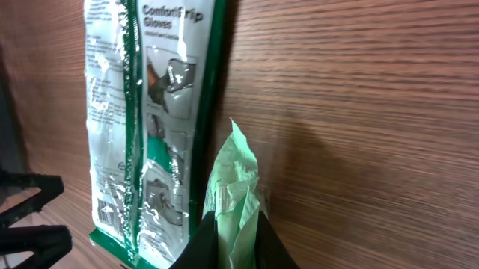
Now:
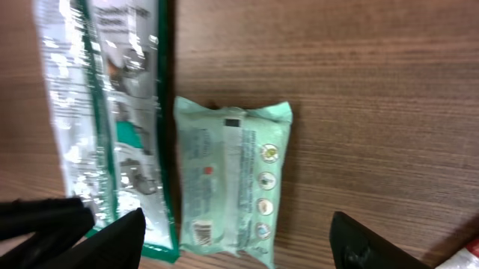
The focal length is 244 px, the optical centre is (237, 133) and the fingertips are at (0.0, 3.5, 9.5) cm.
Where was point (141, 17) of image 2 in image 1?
[191, 21]
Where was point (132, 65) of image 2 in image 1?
[175, 78]
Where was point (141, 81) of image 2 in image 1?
[181, 98]
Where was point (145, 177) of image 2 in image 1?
[172, 206]
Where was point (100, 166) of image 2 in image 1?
[128, 180]
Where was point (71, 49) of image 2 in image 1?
[114, 50]
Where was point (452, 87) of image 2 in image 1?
out of view
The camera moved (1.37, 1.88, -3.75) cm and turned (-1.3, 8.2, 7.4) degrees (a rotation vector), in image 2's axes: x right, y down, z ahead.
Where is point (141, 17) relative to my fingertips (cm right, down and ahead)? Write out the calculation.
Same point in image 1: (191, 21)
Lens distortion: small
Without the rotation = (191, 21) rotated by (1.3, -8.2, -7.4) degrees = (137, 19)
Disparity in x = 137 - 141 = -4 px, too small to triangulate
Depth by eye ~ 16.9 cm
Right of the camera ~ -6.7 cm
Down from the camera ~ -8.2 cm
Offset = (right, down, depth) - fingertips = (-6.7, -8.2, 16.9) - (0.0, 3.5, 9.5) = (-6.7, -11.7, 7.4) cm
If I closed now, would that point be between the fingertips? no
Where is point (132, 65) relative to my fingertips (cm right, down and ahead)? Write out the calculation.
Same point in image 1: (175, 78)
Lens distortion: small
Without the rotation = (175, 78) rotated by (1.3, -8.2, -7.4) degrees = (128, 80)
Disparity in y = 80 - 65 = 15 px
Pixels from centre = 80 - 133 = -53 px
Depth = (focal length * move down - pixels from centre * move ahead) / disparity = (244 * 1.88 - (-53) * (-3.75)) / 15 = (458.72 - 198.75) / 15 = 259.97 / 15 = 17.3 cm
Right of the camera = (x - centre x) * depth / focal length = (132 - 237) * 17.3 / 244 = -7.4 cm
Down from the camera = (y - centre y) * depth / focal length = (65 - 133) * 17.3 / 244 = -4.8 cm
Offset = (right, down, depth) - fingertips = (-7.4, -4.8, 17.3) - (0.0, 3.5, 9.5) = (-7.4, -8.3, 7.8) cm
If I closed now, would that point be between the fingertips? no
